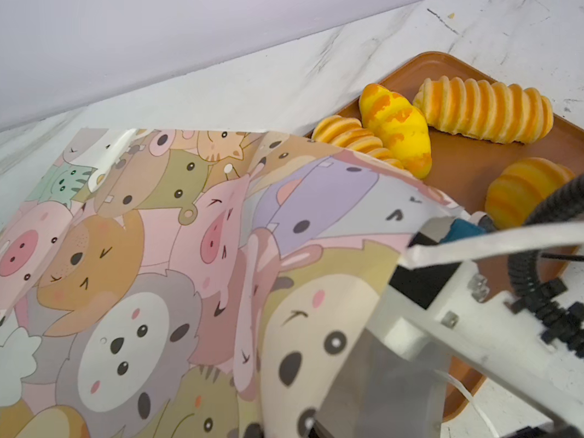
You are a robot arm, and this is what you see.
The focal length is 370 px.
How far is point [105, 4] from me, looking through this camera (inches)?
16.5 in
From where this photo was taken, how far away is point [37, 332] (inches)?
10.0 in
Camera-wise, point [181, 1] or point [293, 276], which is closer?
Point [293, 276]
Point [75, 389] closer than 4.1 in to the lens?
No
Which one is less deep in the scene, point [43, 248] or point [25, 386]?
Point [25, 386]
